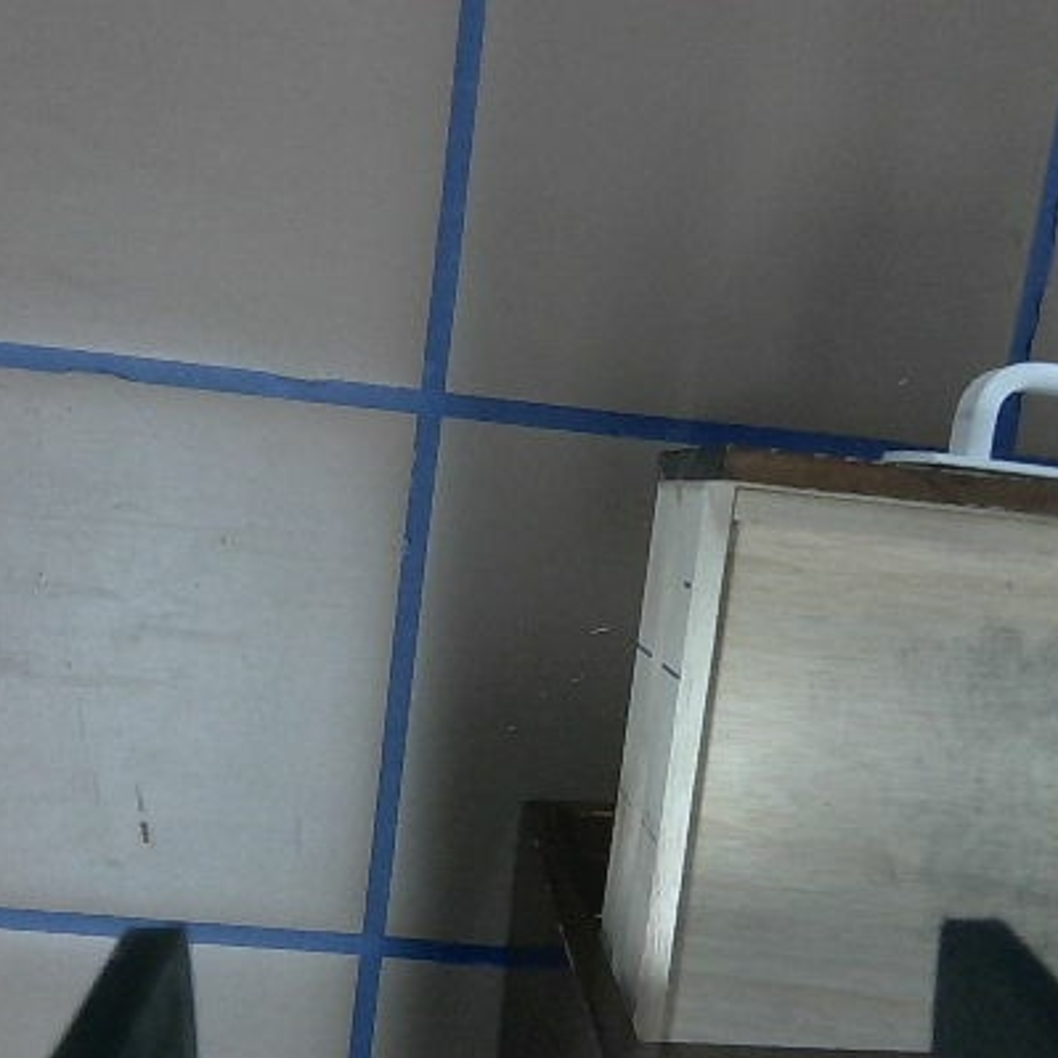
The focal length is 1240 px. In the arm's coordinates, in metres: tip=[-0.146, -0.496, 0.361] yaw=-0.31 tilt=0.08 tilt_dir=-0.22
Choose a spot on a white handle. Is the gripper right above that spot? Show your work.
White handle: pixel (1027, 377)
Where the gripper would land: (453, 555)
Error right in the picture ≈ 0.162 m
Error up in the picture ≈ 0.068 m
Picture right, in the arm's axes = (cos(yaw), sin(yaw)) = (cos(-0.31), sin(-0.31)) = (0.952, -0.305)
Picture up, in the arm's axes = (-sin(yaw), cos(yaw)) = (0.305, 0.952)
Move = error right × picture right + error up × picture up = 0.162 × (0.952, -0.305) + 0.068 × (0.305, 0.952) = (0.175, 0.015) m
Goal = tip + move = (-0.146, -0.496) + (0.175, 0.015) = (0.029, -0.481) m
Distance to move = √(0.175² + 0.015²) = 0.176 m
Lined up (within 0.02 m)? 0.176 ≥ 0.02, so no
